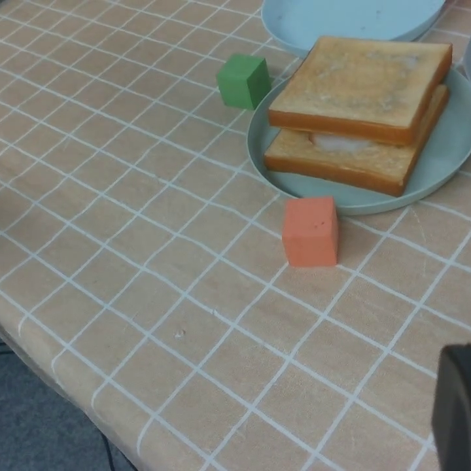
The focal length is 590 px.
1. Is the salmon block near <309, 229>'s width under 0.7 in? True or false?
False.
